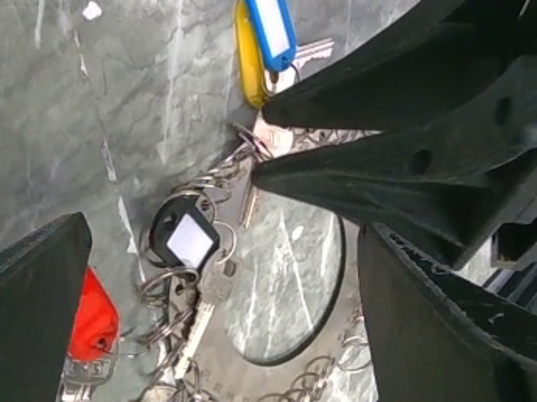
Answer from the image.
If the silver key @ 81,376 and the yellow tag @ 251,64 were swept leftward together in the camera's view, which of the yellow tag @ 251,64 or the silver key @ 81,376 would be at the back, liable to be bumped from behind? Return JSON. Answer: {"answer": "the yellow tag"}
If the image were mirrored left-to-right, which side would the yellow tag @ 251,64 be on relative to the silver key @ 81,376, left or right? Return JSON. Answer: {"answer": "left"}
